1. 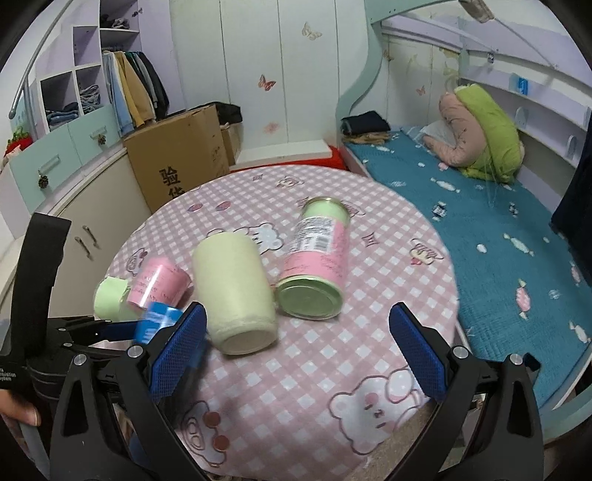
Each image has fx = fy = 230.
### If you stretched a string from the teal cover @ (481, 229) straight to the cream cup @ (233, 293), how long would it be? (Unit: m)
0.950

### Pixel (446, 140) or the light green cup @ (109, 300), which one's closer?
light green cup @ (109, 300)

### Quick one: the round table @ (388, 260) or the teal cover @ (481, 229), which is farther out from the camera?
teal cover

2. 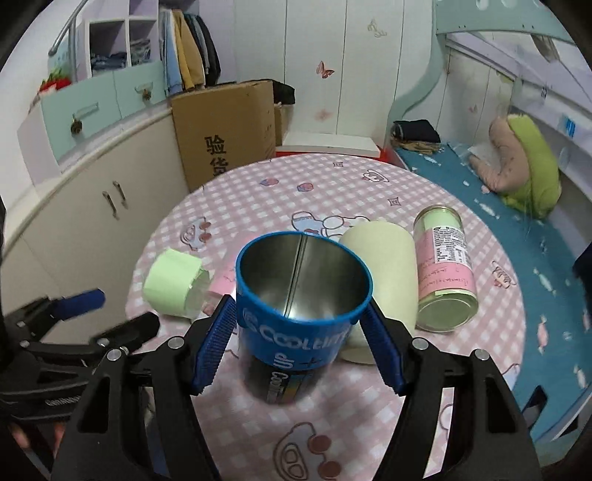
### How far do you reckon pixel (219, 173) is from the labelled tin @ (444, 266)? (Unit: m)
1.109

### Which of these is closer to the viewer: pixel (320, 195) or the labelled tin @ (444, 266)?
labelled tin @ (444, 266)

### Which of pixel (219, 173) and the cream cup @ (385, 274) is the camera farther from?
pixel (219, 173)

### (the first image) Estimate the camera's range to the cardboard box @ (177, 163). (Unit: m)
0.954

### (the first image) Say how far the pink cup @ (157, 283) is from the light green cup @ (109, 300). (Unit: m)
0.078

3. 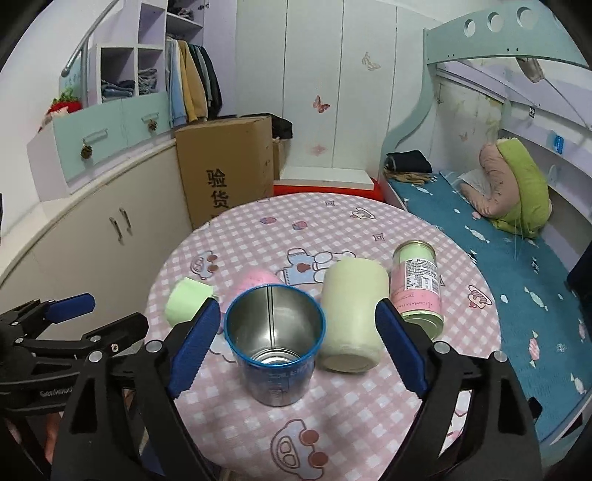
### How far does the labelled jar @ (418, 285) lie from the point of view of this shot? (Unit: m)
0.221

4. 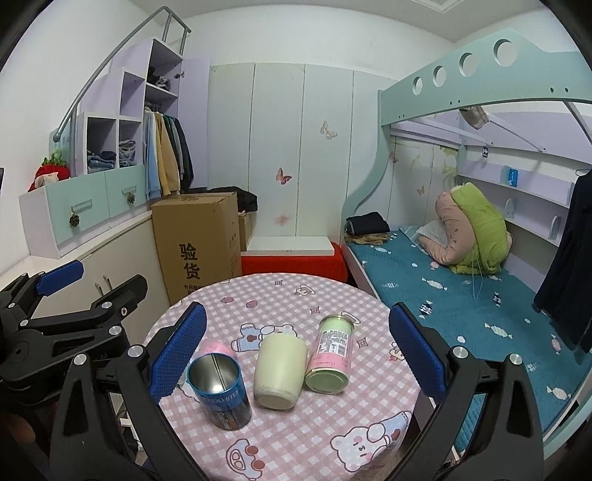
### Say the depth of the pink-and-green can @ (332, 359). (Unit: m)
0.300

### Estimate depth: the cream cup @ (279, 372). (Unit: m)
0.276

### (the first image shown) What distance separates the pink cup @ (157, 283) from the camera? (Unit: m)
0.214

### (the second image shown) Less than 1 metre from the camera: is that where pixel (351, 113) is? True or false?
false

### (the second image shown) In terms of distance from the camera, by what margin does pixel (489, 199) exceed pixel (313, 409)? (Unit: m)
0.772

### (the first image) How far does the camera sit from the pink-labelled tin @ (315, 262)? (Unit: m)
0.199

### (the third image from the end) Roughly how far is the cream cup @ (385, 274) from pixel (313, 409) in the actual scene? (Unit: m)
0.122

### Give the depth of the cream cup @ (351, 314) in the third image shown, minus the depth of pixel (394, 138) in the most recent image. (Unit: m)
-1.448

